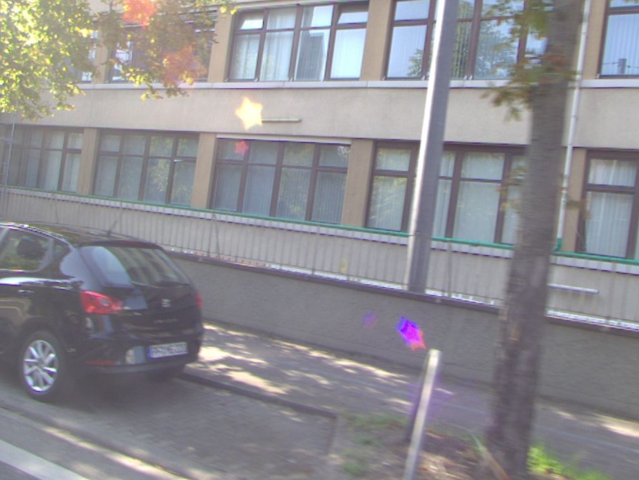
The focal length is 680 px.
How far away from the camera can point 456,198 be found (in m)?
18.6

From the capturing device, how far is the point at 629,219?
1667 centimetres

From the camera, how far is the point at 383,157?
2004 centimetres

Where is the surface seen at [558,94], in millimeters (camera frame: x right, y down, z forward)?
(1551, -913, 4479)

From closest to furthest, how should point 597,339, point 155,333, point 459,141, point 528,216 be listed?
point 528,216 < point 155,333 < point 597,339 < point 459,141

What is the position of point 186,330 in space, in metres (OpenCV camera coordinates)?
(-1.23, 0.80, 6.23)

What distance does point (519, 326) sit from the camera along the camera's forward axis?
14.6 ft

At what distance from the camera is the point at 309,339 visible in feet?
32.2

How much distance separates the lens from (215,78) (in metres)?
22.8

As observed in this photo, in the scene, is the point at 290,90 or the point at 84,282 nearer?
the point at 84,282

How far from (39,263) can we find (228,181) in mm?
17065

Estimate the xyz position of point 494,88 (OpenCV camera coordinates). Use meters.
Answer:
(1.19, -1.00, 4.67)

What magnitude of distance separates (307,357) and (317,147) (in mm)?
12636

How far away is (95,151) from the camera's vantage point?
2570 centimetres

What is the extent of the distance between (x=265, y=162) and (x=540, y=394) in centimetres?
1530

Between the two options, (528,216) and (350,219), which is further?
(350,219)

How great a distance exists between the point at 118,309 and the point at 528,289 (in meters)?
3.37

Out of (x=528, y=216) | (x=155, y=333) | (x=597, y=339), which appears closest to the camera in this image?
(x=528, y=216)

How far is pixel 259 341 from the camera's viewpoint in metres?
9.64

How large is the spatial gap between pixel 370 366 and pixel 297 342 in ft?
4.92

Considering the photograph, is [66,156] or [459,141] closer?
[459,141]

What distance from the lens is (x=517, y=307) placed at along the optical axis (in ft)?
14.8

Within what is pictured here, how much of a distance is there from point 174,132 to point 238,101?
9.65ft
